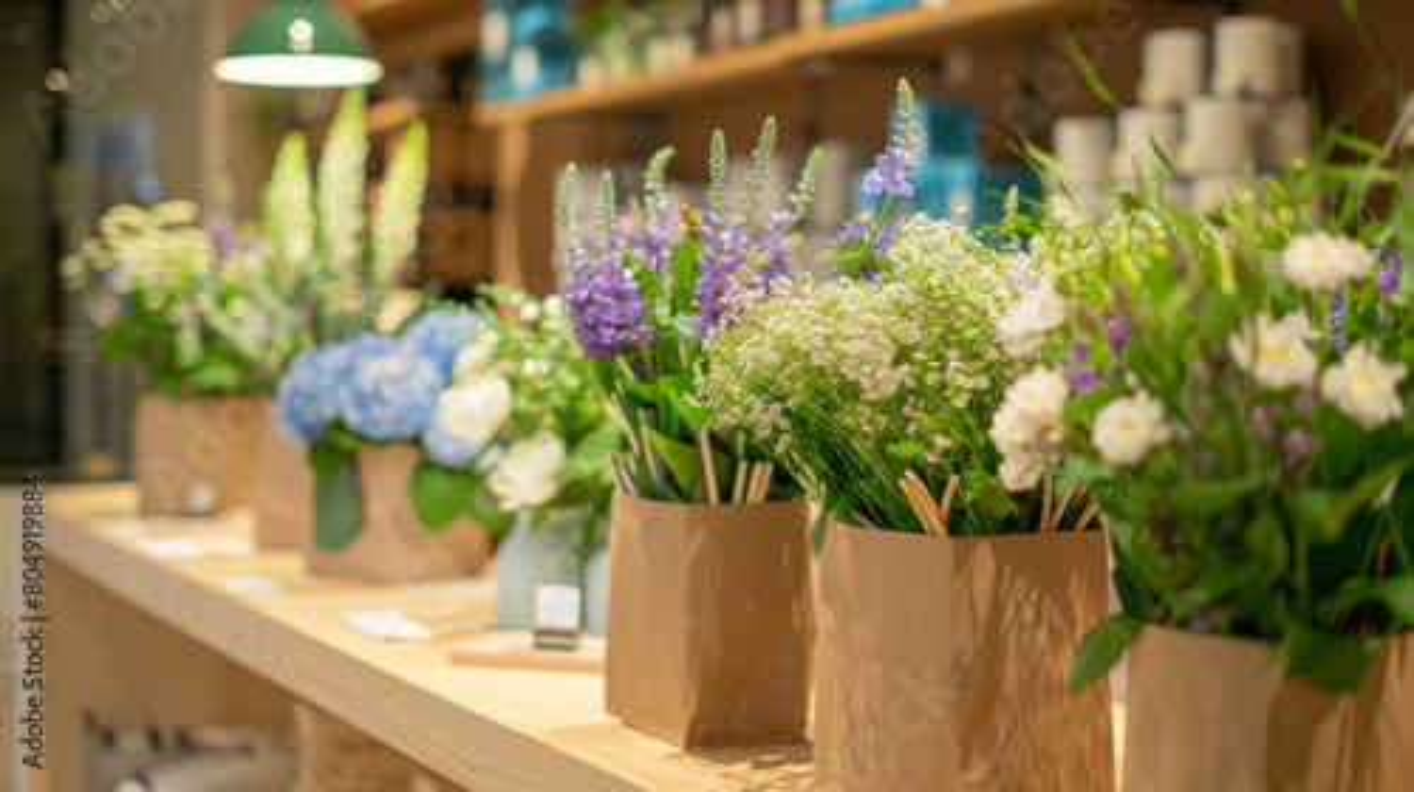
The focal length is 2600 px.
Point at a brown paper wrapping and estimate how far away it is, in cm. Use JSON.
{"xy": [708, 620], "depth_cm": 188.5}
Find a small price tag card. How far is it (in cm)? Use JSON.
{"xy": [388, 626], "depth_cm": 233.6}
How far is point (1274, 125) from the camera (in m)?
3.007
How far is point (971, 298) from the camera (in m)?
1.642
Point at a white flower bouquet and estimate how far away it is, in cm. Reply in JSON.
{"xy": [892, 369], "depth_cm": 163.4}
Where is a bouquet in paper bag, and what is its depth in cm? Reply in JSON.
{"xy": [677, 318], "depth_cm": 189.8}
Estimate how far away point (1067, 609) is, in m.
1.664
